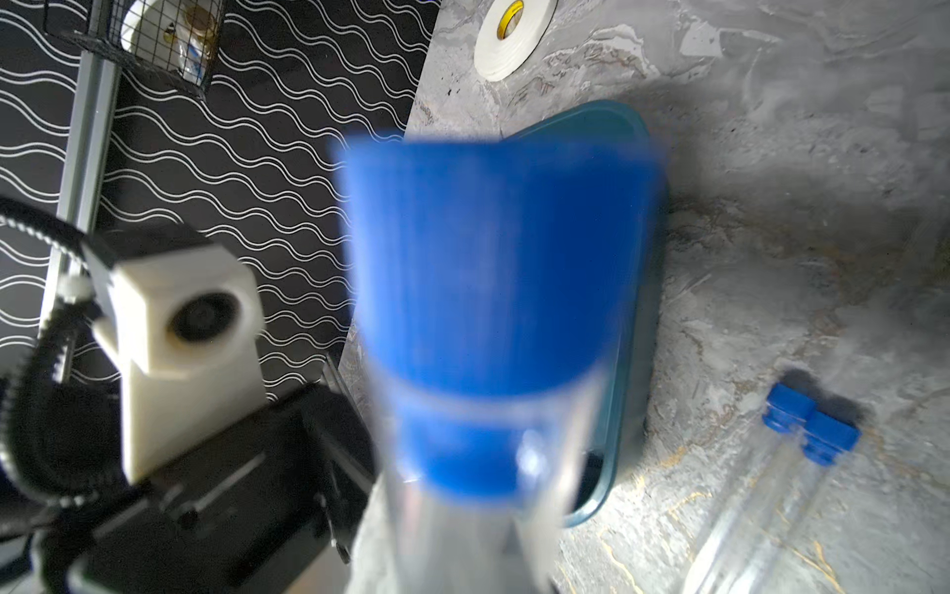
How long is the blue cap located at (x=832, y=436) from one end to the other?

20 mm.

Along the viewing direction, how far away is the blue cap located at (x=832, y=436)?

It's about 145 mm away.

